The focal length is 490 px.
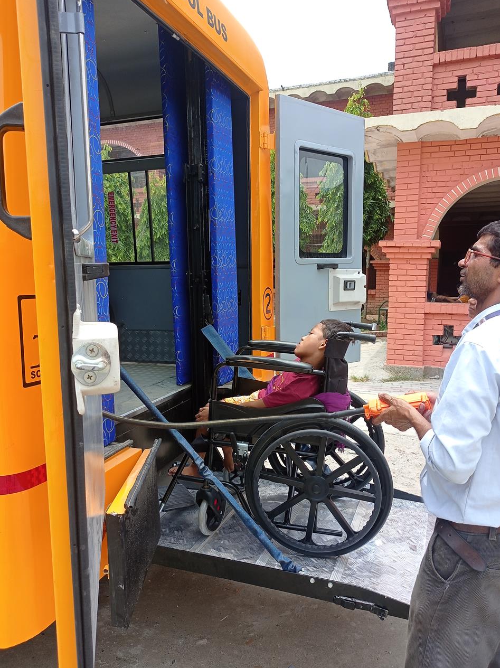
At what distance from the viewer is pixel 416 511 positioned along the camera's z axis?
2.62 meters

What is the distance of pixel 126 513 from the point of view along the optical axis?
1.67 metres

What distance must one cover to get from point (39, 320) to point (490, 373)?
1.19m

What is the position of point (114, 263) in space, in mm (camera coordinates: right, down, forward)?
(-1285, -674, 4719)

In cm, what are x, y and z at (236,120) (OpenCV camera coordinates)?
(-10, -157, 361)

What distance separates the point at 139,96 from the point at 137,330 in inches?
83.5

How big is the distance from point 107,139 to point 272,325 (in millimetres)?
2587

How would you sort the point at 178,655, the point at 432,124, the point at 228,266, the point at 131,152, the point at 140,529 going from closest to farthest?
1. the point at 140,529
2. the point at 178,655
3. the point at 228,266
4. the point at 131,152
5. the point at 432,124

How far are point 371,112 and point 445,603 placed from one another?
13.4 metres

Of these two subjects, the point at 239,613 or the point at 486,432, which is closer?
the point at 486,432

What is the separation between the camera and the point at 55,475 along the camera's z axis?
1286 mm

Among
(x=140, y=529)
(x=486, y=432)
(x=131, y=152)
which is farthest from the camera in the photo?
(x=131, y=152)

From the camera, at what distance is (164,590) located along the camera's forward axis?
277 centimetres

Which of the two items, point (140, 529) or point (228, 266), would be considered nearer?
point (140, 529)

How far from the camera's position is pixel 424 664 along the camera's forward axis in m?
1.51

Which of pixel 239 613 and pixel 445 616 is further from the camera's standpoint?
pixel 239 613

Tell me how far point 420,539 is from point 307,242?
6.63ft

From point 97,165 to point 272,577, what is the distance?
1.87m

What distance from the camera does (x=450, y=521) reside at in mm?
1481

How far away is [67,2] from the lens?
1.25 meters

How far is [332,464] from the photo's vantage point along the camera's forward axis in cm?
432

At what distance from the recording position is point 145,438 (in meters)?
2.69

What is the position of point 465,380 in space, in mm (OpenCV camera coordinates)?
(589, 128, 1344)
